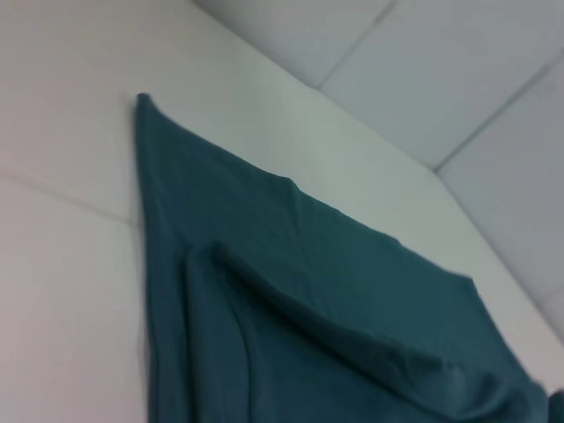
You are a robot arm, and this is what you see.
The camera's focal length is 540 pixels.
Q1. Estimate how far from the lens the shirt seen at (336, 307) is. Measure in centimeters.
A1. 46.0

Q2. Estimate how far from the lens the surface at (24, 80) is. Measure in centimeters.
A2. 38.7

Q3. Estimate how far from the lens the surface at (544, 374) is. Measure in centimeters.
A3. 71.0

Q4. Estimate how far from the lens the surface at (317, 174) is. Measure in centimeters.
A4. 67.5

Q5. Estimate how far from the lens the surface at (300, 70) is. Measure in centimeters.
A5. 95.7

